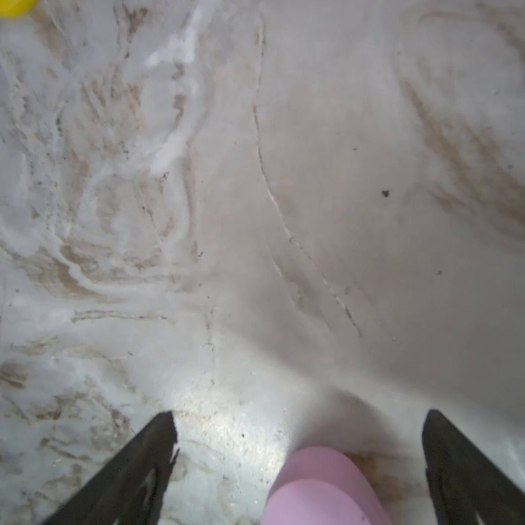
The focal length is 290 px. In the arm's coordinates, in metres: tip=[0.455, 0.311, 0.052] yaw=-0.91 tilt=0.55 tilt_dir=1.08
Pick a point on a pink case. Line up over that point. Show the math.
Pink case: at (324, 488)
Spot straight below the gripper: (313, 390)
Error right in the image ≈ 0.008 m
Error up in the image ≈ -0.023 m
Image right, in the arm's axes = (cos(yaw), sin(yaw)) = (cos(-0.91), sin(-0.91)) = (0.614, -0.790)
Image up, in the arm's axes = (-sin(yaw), cos(yaw)) = (0.790, 0.614)
Move = error right × image right + error up × image up = 0.008 × (0.614, -0.790) + (-0.023) × (0.790, 0.614) = (-0.013, -0.020) m
Target = tip + move = (0.455, 0.311) + (-0.013, -0.020) = (0.442, 0.291) m
Distance to move = √((-0.013)² + (-0.020)²) = 0.024 m
Lined up before the move (within 0.02 m)? 0.024 ≥ 0.02, so no
